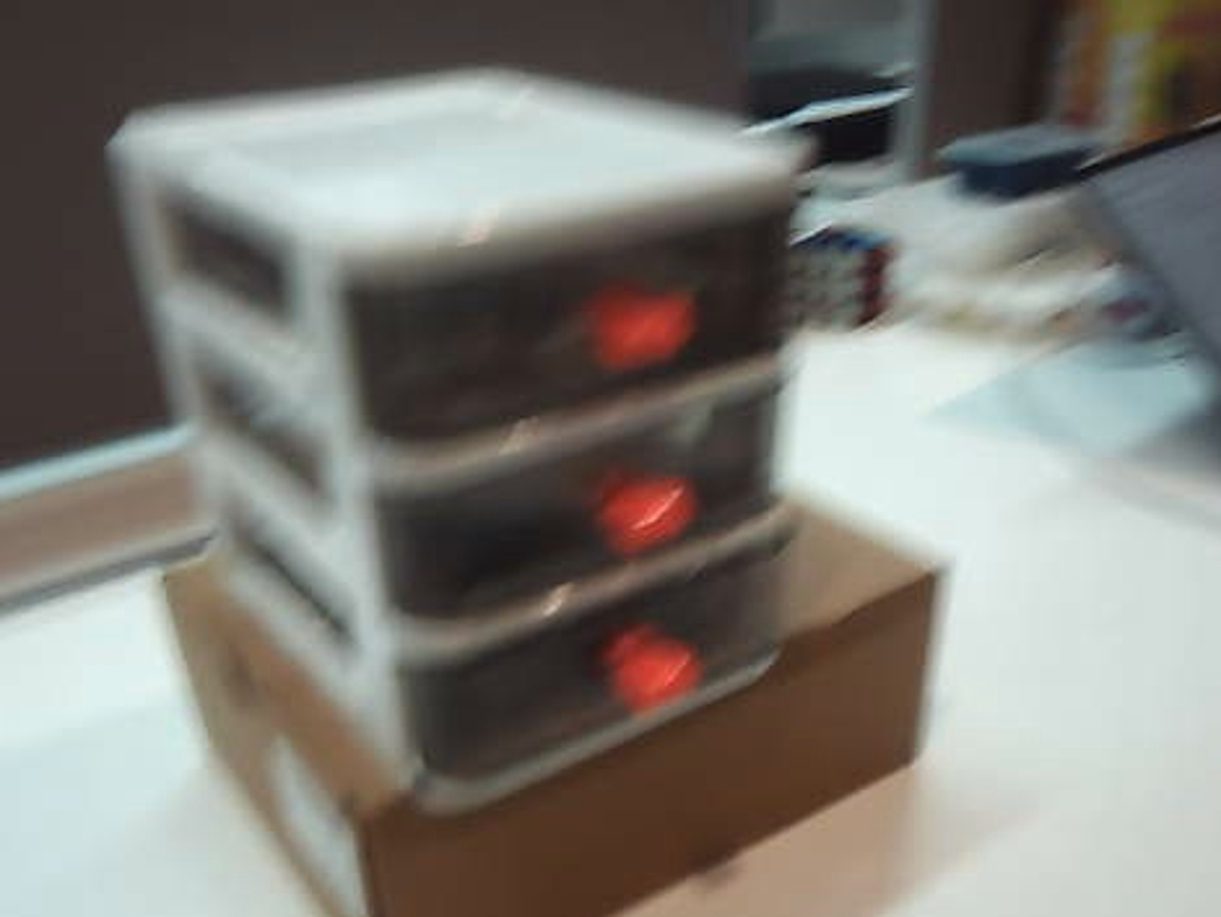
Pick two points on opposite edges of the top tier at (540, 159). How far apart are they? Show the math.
Real size ~ 13.6 cm
Edges: (206, 199), (742, 136)
Size in the image = sqrt((742 - 206)**2 + (199 - 136)**2) = 540 px
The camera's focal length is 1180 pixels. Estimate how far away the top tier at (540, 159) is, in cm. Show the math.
Distance from the camera = focal length * real size / size in the image = 1180 * 13.6 / 540 = 29.7 cm
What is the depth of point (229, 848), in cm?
43.1
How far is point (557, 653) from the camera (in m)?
0.309
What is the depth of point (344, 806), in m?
0.321
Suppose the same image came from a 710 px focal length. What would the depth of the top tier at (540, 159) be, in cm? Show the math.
Distance from the camera = focal length * real size / size in the image = 710 * 13.6 / 540 = 17.9 cm
